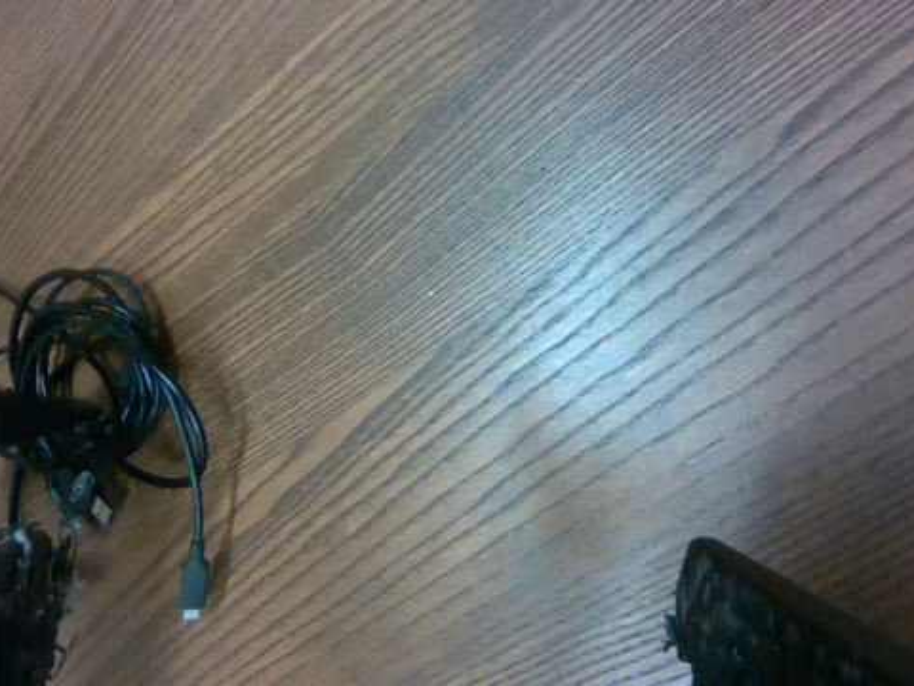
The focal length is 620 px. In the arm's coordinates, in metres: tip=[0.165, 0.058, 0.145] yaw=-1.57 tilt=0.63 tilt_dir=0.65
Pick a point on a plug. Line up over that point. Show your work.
Plug: pixel (193, 580)
Spot straight below the gripper: (547, 454)
Offset right in the image ≈ -0.169 m
Offset up in the image ≈ -0.071 m
Image right, in the arm's axes = (cos(yaw), sin(yaw)) = (cos(-1.57), sin(-1.57)) = (0.001, -1.000)
Image up, in the arm's axes = (-sin(yaw), cos(yaw)) = (1.000, 0.001)
Move = offset right · image right + offset up · image up = -0.169 · (0.001, -1.000) + (-0.071) · (1.000, 0.001) = (-0.071, 0.169) m
Target = tip + move = (0.165, 0.058) + (-0.071, 0.169) = (0.094, 0.227) m
Distance to move = √((-0.071)² + 0.169²) = 0.183 m
Lined up before the move (within 0.02 m)? 0.183 ≥ 0.02, so no
